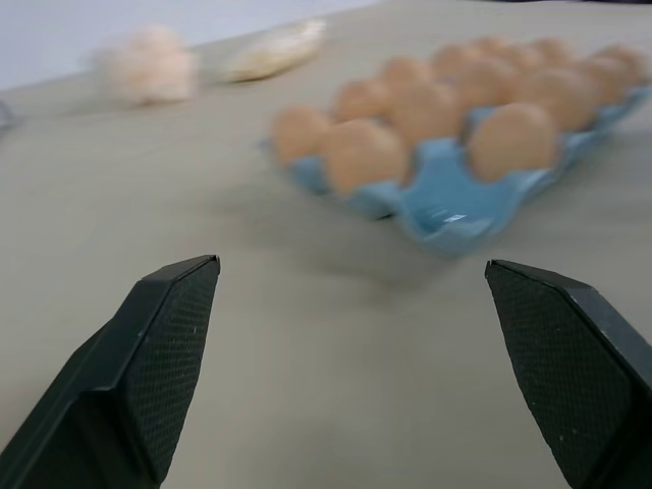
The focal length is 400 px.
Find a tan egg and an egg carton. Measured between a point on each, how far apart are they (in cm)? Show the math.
Tan egg: pixel (514, 138), depth ≈ 19.7 cm
Egg carton: pixel (451, 211), depth ≈ 17.9 cm
Difference across the image ≈ 5.3 cm
Depth difference = 19.7 - 17.9 = 1.8 cm
Straight-line distance = √(difference across the image² + depth difference²) = √(5.3² + 1.8²) = 5.6 cm
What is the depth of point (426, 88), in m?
0.221
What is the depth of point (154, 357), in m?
0.065
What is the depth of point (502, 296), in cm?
9.5
